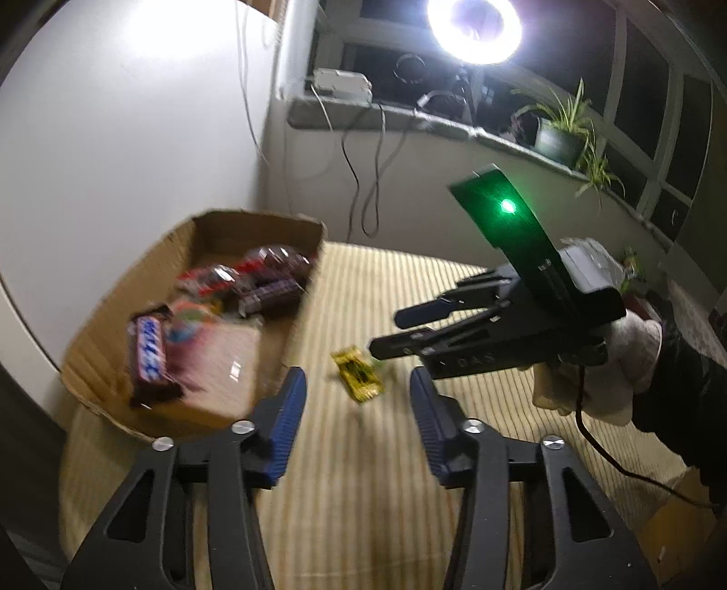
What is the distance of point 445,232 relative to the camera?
0.694 meters

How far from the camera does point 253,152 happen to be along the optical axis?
1.687ft

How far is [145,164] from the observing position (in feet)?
0.701

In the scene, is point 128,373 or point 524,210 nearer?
point 524,210

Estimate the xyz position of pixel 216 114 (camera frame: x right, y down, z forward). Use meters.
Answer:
(-0.221, -0.291, 0.322)

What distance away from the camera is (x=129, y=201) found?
8.13 inches

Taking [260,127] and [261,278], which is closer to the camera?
[261,278]

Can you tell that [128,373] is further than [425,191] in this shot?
No

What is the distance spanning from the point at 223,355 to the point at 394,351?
12.4 centimetres

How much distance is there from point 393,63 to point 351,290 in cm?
184.6

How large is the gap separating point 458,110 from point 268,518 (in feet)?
2.885

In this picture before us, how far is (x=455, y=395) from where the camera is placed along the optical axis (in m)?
0.232

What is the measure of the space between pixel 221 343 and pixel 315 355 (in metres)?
0.088

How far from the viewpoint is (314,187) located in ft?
2.123

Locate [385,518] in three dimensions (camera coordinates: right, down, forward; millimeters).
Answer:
(19, 146, 144)

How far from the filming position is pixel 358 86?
0.536 m

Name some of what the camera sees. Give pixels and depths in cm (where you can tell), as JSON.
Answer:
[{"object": "green light", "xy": [508, 207], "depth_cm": 11.3}, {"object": "pale flat pack", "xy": [226, 363], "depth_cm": 17.8}, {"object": "small yellow packet", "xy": [358, 374], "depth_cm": 23.0}, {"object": "ring lamp", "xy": [475, 27]}, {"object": "white glove", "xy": [631, 363]}, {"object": "potted plant", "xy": [561, 135], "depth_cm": 51.9}]

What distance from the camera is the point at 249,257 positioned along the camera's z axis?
261 millimetres
